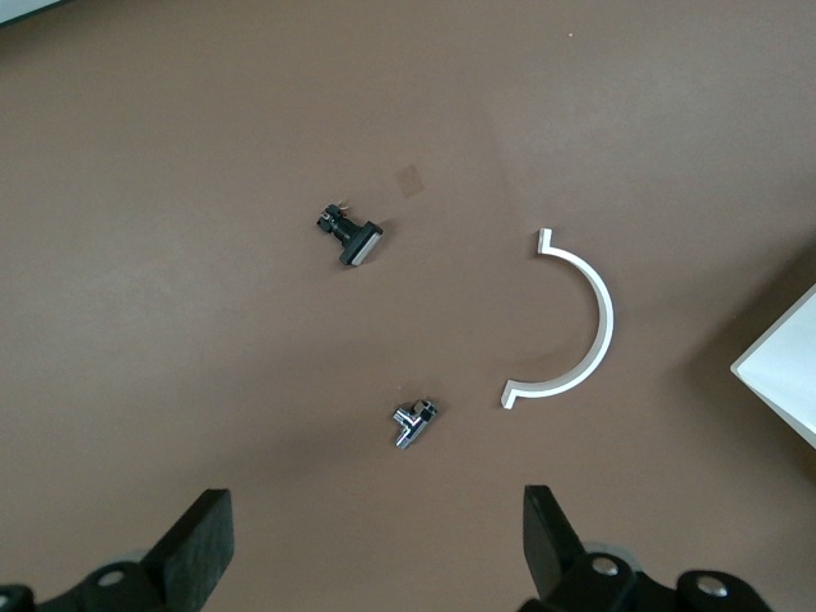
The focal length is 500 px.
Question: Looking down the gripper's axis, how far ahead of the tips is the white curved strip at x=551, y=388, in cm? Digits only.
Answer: 36.4

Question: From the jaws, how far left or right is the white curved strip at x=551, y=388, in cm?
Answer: right 15.9

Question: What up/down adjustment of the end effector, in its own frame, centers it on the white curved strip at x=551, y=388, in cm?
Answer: down 5.2

